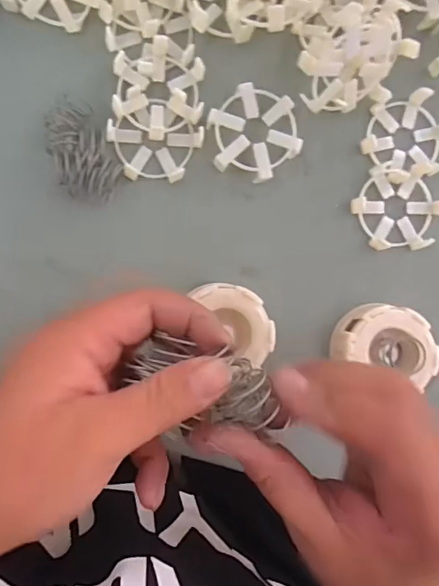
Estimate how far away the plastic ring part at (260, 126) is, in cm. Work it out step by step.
Edges: (254, 85), (254, 182)
Physical size: about 6.2 cm
Size in pixels = 182 - 85 = 97 px
Focal length: about 470 px
Depth = focal length * physical size / size in pixels = 470 * 6.2 / 97 = 30.0 cm
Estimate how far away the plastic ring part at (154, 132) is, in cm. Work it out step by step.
Edges: (154, 83), (154, 179)
Physical size: about 6.1 cm
Size in pixels = 179 - 83 = 96 px
Depth = focal length * physical size / size in pixels = 470 * 6.1 / 96 = 29.9 cm
